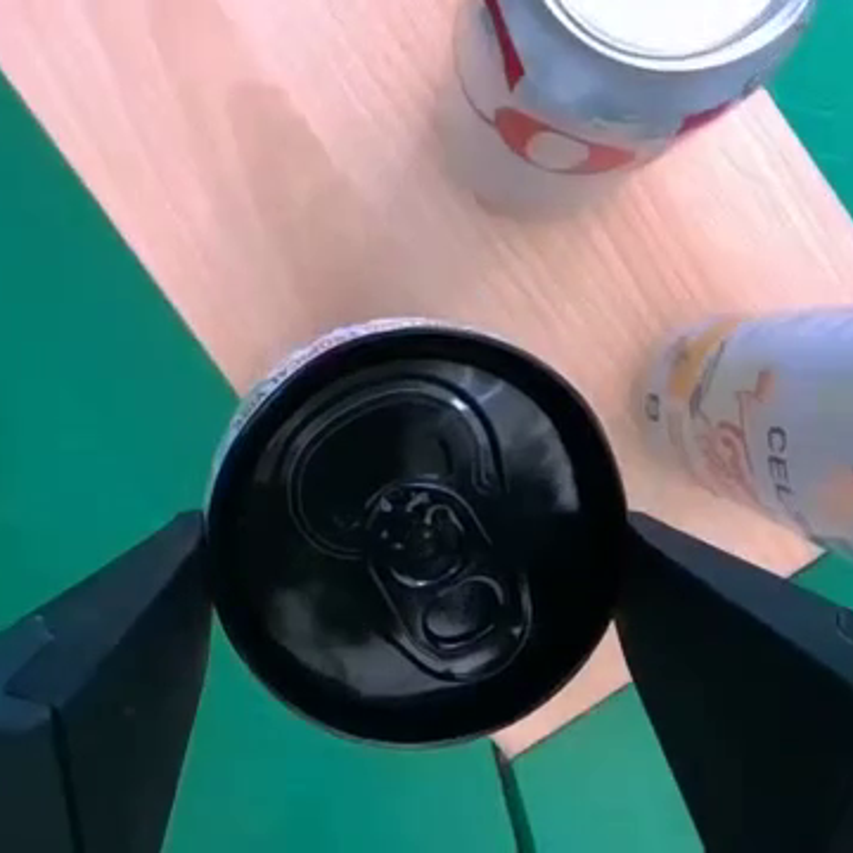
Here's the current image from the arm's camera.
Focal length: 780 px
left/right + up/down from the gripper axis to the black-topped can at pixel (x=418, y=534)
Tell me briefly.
Approximately 0.003 meters left and 0.007 meters up.
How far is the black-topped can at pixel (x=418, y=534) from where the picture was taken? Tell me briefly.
Approximately 0.102 meters.
